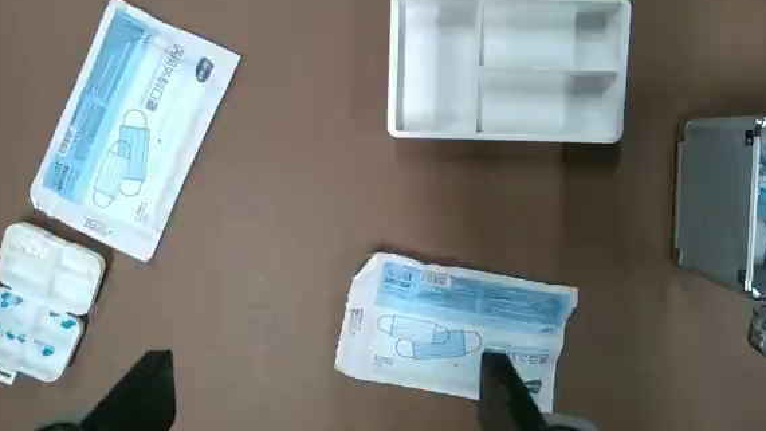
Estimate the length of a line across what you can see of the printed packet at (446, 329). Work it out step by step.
Actual span: about 24.3 cm
Opposite edges: (344, 310), (561, 351)
Span in the image = sqrt((561 - 344)^2 + (351 - 310)^2) = 221 px
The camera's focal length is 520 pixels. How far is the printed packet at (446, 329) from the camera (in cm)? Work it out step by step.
Depth = focal length * actual span / span in the image = 520 * 24.3 / 221 = 57.2 cm
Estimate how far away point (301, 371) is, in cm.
58.3
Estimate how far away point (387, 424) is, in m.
0.587
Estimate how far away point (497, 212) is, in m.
0.563
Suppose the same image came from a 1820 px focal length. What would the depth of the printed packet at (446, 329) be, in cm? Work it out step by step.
Depth = focal length * actual span / span in the image = 1820 * 24.3 / 221 = 200.1 cm
